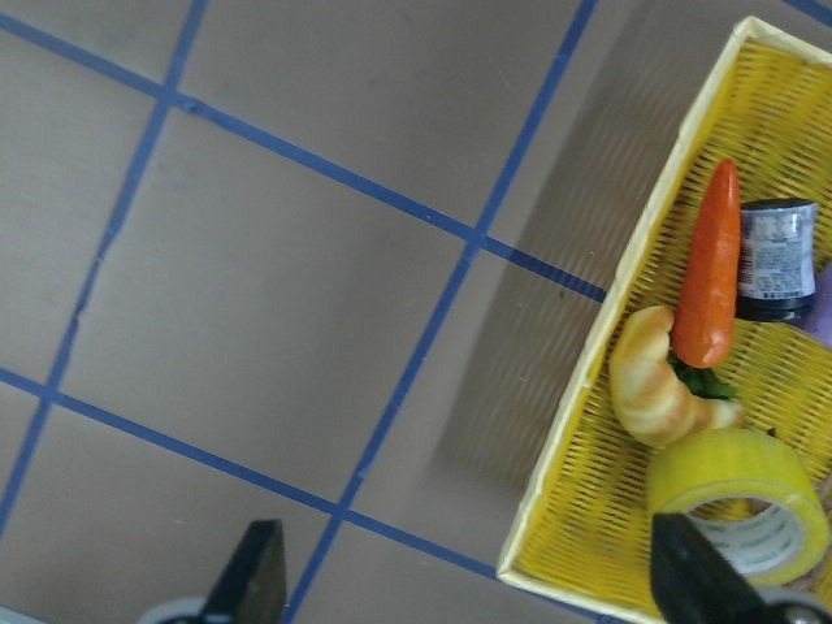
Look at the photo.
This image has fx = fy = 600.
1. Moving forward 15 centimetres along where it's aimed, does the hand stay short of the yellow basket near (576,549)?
yes
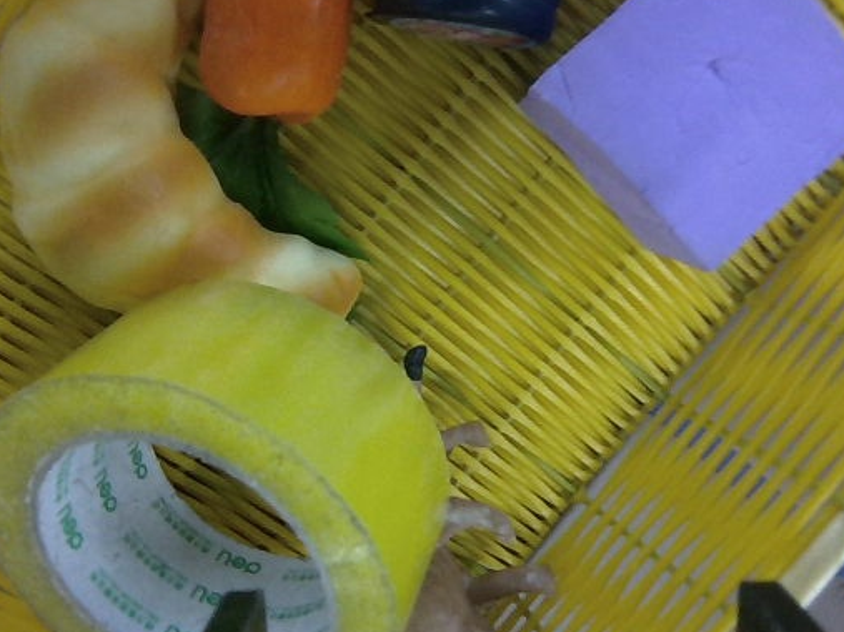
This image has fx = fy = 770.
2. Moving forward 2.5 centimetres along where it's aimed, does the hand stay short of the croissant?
yes
